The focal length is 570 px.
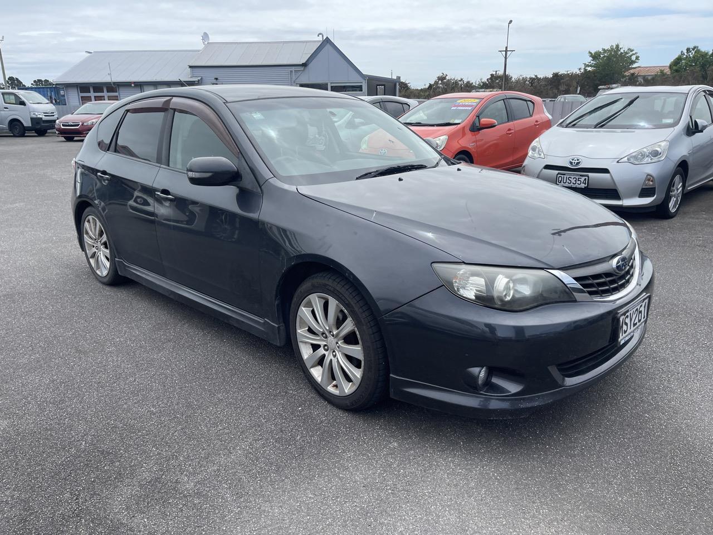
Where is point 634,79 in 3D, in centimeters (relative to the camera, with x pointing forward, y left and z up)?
(4950, -2429, 1641)

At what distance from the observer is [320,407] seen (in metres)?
2.92

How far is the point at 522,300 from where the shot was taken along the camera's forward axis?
7.67 feet

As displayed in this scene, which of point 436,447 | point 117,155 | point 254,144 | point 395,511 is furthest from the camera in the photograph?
point 117,155

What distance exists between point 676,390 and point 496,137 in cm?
659

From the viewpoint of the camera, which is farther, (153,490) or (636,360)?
(636,360)

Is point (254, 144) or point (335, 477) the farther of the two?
point (254, 144)

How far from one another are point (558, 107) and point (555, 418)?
88.2ft

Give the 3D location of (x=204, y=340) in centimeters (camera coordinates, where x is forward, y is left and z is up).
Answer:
(374, 101, -48)

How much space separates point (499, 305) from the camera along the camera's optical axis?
232 centimetres

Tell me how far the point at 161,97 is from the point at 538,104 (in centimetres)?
833

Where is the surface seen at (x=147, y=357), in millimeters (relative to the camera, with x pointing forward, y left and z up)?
(3514, 1296, -557)

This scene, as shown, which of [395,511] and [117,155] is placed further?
[117,155]

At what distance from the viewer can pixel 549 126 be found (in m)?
10.3

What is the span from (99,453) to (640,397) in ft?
8.73

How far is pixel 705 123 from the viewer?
278 inches

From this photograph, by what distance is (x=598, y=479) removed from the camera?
2340mm

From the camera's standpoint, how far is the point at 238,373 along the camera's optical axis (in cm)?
330

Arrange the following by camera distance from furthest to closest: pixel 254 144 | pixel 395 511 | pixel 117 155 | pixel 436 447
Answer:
pixel 117 155 > pixel 254 144 > pixel 436 447 > pixel 395 511

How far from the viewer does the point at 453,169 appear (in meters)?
3.63

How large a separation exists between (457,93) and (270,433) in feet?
27.4

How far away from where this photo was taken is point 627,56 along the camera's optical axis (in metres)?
62.4

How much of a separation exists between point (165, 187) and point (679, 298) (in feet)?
12.3
